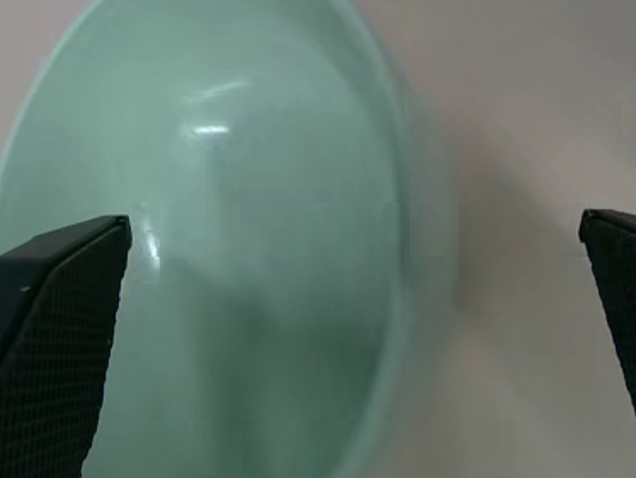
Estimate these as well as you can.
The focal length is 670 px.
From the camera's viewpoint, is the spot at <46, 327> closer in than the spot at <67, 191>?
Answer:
Yes
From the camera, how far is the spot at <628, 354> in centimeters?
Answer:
9.4 centimeters
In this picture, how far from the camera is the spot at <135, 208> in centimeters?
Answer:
20.4 centimeters
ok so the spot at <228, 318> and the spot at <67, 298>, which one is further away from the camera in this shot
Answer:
The spot at <228, 318>
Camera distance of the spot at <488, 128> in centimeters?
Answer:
16.5 centimeters
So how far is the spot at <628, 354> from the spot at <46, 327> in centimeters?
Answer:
7.5 centimeters
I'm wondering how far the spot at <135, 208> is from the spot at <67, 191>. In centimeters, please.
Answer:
2.1 centimeters
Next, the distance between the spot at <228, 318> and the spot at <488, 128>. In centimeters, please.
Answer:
8.7 centimeters
